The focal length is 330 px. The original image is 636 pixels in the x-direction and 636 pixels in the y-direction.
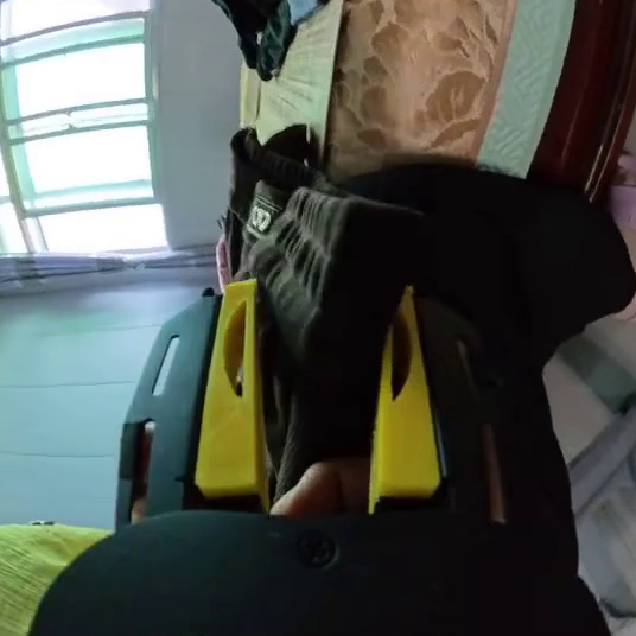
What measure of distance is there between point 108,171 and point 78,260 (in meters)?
1.10

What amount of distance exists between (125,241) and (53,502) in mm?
2717

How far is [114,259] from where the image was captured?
3295 millimetres

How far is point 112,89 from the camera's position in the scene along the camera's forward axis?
86.89 inches

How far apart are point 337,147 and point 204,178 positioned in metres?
3.03

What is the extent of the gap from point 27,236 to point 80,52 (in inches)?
84.98

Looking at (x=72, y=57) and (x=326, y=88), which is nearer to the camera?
(x=326, y=88)

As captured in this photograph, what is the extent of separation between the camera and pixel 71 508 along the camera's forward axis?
184.8 cm

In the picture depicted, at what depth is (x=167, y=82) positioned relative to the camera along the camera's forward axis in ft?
7.32

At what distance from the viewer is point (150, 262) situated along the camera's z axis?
340.4cm

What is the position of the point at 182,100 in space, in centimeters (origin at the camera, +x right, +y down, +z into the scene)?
(-117.1, -183.5, 236.9)

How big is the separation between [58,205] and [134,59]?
69.41 inches

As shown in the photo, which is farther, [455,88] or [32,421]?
[32,421]

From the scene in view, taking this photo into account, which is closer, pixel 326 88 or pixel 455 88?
pixel 455 88

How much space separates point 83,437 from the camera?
2.27 m

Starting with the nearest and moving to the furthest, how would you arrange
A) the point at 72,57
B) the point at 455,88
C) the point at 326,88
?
the point at 455,88, the point at 326,88, the point at 72,57

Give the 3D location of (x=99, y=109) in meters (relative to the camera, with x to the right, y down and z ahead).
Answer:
(-1.983, -1.839, 2.290)

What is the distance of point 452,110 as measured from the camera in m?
0.26

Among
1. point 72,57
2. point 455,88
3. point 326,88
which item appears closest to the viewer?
point 455,88

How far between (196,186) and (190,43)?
52.83 inches

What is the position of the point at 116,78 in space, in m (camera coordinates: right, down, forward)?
(-1.760, -2.038, 2.151)

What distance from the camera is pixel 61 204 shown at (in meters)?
2.88

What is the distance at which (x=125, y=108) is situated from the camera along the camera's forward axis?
2.35 m
